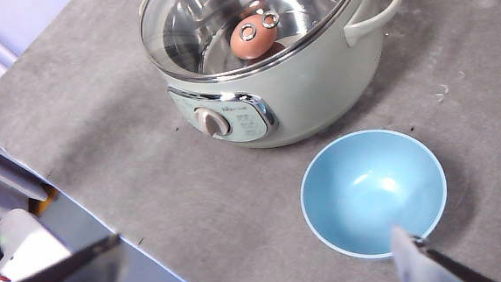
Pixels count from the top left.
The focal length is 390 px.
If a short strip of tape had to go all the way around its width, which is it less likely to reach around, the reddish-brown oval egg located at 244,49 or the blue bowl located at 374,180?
the blue bowl
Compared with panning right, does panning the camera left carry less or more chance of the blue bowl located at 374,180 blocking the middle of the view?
less
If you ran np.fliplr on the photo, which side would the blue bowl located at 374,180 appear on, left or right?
left
